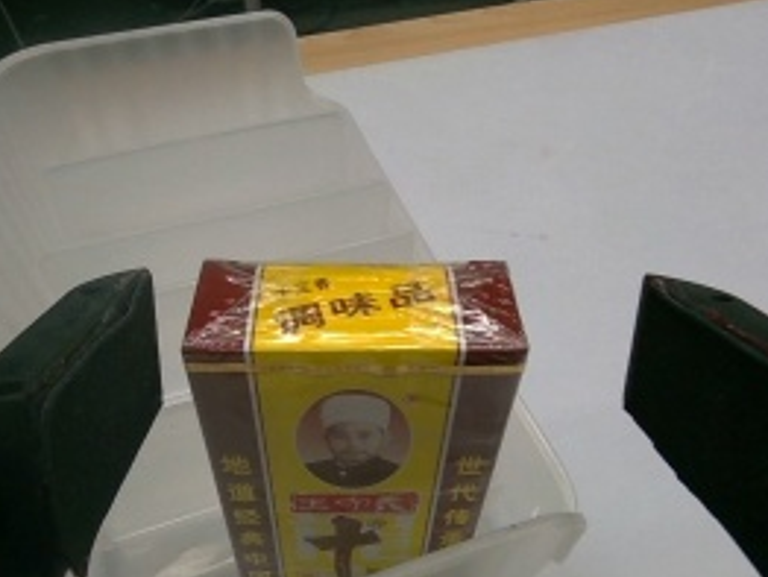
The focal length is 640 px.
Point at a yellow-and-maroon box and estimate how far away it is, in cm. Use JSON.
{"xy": [356, 361], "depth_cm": 10.9}
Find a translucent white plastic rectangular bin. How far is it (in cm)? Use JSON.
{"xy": [165, 153], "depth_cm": 25.7}
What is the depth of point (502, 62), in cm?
41.8
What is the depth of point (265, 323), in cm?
11.2
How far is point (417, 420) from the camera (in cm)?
11.9
